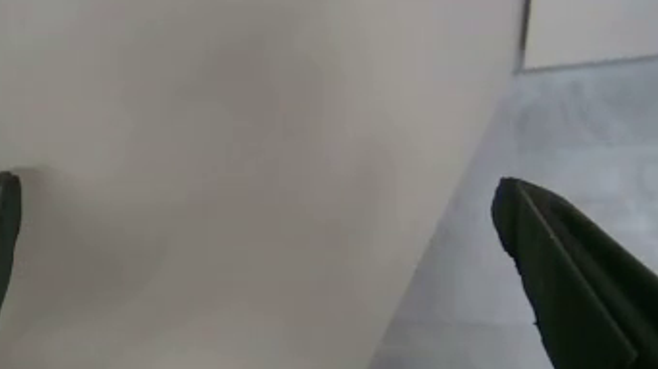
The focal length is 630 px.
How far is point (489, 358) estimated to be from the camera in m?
0.642

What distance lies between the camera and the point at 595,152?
26.76 inches

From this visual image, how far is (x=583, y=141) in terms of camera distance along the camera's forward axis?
27.01 inches

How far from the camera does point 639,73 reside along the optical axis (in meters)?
0.698

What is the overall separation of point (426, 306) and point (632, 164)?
0.237 meters

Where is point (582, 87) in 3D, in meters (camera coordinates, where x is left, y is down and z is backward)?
(-0.250, -0.098, -0.702)

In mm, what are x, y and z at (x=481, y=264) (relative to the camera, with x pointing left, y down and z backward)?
(-149, 81, -670)

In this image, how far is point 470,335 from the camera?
653mm

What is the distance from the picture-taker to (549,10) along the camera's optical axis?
0.520 m

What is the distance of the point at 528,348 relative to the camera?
638 millimetres

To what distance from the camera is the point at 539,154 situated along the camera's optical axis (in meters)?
0.692

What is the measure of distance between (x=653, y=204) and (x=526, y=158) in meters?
0.118

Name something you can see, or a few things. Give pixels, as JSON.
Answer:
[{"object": "door panel", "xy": [181, 97]}]
